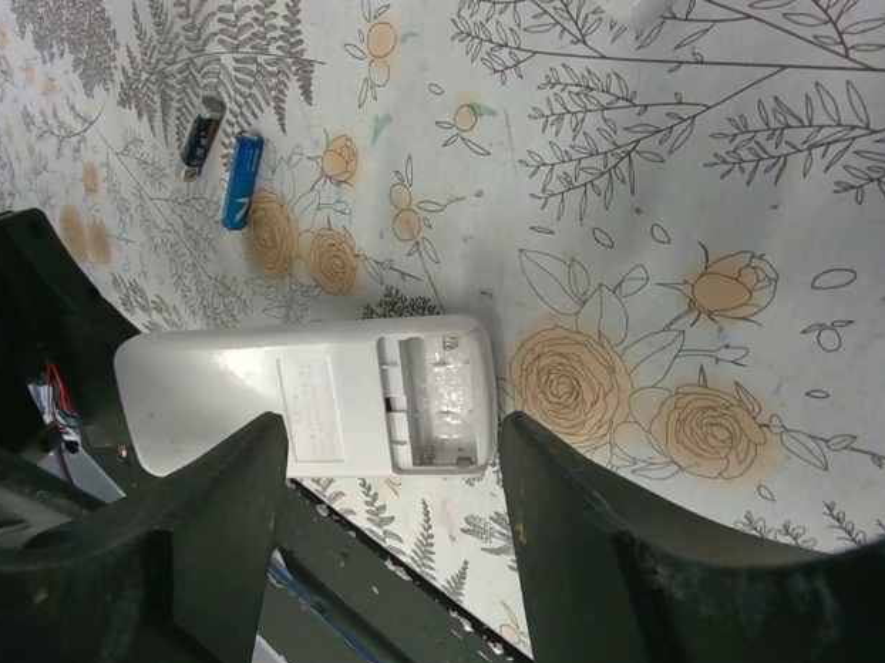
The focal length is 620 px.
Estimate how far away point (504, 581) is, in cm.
22.6
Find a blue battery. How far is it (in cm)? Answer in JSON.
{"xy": [249, 142], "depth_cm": 25.1}
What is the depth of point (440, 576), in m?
0.248
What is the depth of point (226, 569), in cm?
9.9
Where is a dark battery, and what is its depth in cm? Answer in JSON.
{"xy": [207, 124], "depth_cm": 26.7}
